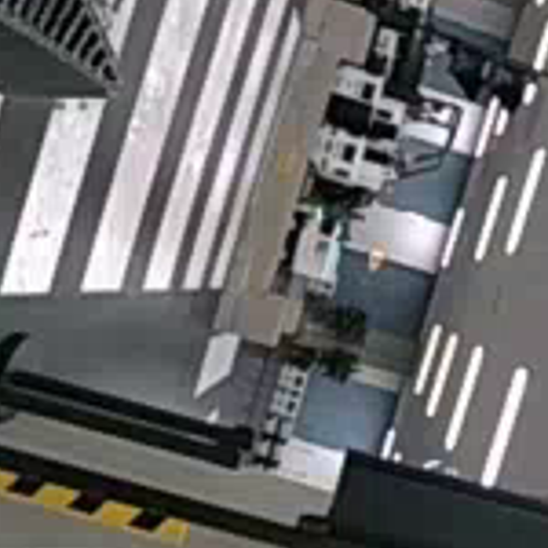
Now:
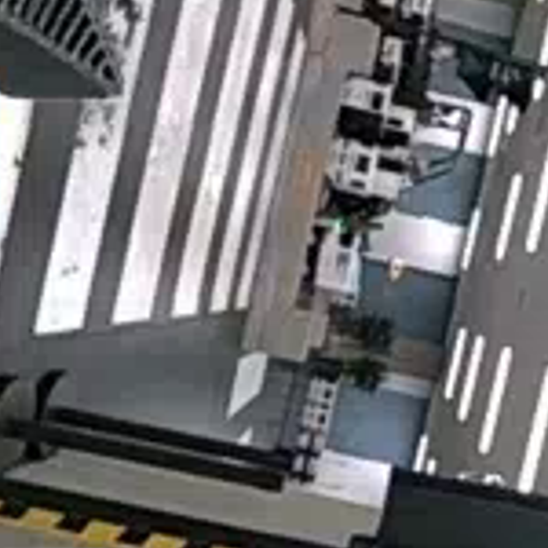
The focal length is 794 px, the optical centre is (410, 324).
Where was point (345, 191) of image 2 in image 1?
[329, 180]
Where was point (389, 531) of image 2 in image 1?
[340, 512]
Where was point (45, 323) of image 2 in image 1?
[11, 284]
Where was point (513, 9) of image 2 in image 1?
[512, 10]
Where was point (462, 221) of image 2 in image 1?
[444, 218]
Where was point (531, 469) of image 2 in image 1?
[493, 469]
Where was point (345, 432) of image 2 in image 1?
[312, 421]
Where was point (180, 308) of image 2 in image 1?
[152, 282]
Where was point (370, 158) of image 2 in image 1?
[357, 148]
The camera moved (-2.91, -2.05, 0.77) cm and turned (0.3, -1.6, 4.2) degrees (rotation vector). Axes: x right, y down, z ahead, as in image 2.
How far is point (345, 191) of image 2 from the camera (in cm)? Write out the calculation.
Match in image 1: (329, 180)
Lens distortion: small
Corrected for the turn = (329, 180) rotated by (-0.3, 1.6, -4.2) degrees = (341, 190)
Parallax in x = 341 - 345 = -4 px, too small to triangulate
Depth by eye ≈ 873.3 cm
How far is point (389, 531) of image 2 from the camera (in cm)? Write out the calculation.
Match in image 1: (340, 512)
Lens distortion: small
Corrected for the turn = (340, 512) rotated by (-0.3, 1.6, -4.2) degrees = (376, 520)
Parallax in x = 376 - 389 = -13 px
Pixels from centre = 376 - 410 = -34 px
Depth = (focal length * move right - pixels from centre * move ahead) / parallax = (794 * (-2.91) - (-34) * 0.77) / (-13) = (-2310.54 - (-26.18)) / (-13) = -2284.36 / (-13) = 175.7 cm
